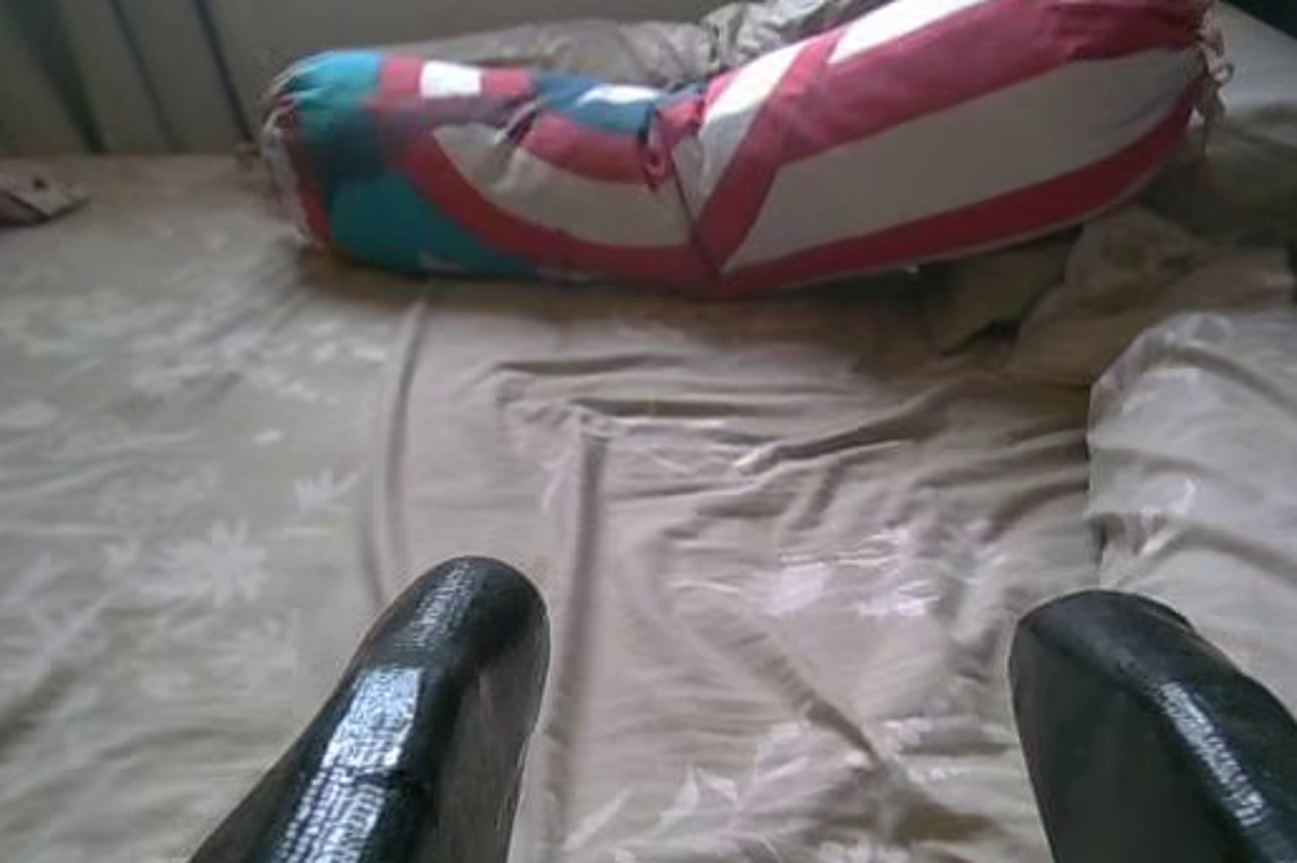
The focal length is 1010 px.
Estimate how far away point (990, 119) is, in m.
0.770
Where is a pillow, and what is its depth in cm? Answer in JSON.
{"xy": [990, 109], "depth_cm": 76.6}
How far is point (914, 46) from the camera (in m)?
0.791
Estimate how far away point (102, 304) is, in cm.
100.1
